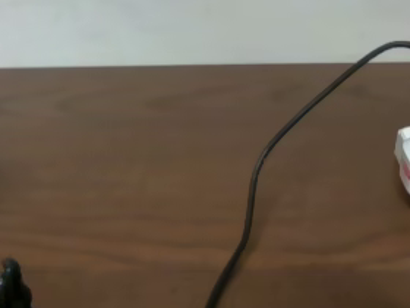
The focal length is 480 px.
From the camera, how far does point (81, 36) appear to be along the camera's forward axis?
617 mm

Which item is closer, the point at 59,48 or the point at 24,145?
the point at 24,145

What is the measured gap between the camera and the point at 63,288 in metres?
0.325

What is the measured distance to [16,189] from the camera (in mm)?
423

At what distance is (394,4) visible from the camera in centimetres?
54.6

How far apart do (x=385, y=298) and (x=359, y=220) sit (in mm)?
73

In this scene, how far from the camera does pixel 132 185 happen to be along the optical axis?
1.357 feet

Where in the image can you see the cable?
(250, 200)

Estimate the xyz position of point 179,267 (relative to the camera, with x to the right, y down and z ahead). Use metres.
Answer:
(-0.016, 0.077, 0.329)

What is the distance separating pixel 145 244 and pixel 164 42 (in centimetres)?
33.0

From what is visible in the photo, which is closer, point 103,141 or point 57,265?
point 57,265

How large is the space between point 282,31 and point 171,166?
0.255 metres

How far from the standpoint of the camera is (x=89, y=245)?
0.356 meters

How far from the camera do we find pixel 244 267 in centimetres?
32.3

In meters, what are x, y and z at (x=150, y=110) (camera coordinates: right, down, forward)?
(-0.058, -0.047, 0.526)

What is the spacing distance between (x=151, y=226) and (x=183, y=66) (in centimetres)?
30.4

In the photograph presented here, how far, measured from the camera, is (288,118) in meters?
0.488

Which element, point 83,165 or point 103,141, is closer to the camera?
point 83,165
